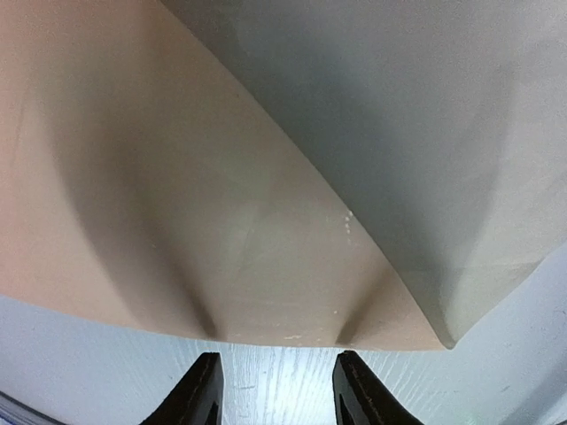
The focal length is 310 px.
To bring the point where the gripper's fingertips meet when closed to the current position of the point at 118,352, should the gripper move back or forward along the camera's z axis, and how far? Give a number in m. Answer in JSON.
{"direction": "forward", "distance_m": 0.024}

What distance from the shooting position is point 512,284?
0.09 m

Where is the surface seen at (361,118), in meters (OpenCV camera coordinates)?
(0.020, -0.023, 0.069)

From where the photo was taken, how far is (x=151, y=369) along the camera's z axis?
12.1 centimetres

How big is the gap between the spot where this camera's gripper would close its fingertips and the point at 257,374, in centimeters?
2.9

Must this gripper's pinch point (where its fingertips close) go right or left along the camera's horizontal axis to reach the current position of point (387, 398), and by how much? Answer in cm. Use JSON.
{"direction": "right", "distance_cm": 2.5}

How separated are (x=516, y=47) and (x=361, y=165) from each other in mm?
57

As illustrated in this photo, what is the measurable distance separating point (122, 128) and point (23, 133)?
0.137ft

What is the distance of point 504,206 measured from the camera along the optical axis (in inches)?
3.02

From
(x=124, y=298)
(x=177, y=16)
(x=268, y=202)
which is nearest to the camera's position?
(x=177, y=16)

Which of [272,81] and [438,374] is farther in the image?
[438,374]

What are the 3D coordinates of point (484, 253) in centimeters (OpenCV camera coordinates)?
(6.8, 1.3, 8.4)

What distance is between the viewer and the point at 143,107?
2.76 inches

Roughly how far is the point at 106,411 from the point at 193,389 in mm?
154

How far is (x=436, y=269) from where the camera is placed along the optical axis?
0.09m

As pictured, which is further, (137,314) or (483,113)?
(137,314)

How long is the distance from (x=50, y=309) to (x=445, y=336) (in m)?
0.17

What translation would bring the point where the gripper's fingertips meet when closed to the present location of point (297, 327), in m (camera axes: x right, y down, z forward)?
(0.005, -0.012, 0.007)

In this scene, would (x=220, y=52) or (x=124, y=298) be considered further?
(x=124, y=298)

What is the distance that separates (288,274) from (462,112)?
0.07 meters

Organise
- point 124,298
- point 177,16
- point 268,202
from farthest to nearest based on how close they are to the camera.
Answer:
point 124,298 > point 268,202 > point 177,16

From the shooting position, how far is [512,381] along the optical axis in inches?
4.77

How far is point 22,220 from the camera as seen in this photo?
8.9 centimetres

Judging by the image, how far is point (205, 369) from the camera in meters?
0.08

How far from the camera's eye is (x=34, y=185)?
0.268ft

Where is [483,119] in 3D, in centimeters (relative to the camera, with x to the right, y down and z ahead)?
(5.5, -2.5, 6.6)

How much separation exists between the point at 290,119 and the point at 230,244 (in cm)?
3.9
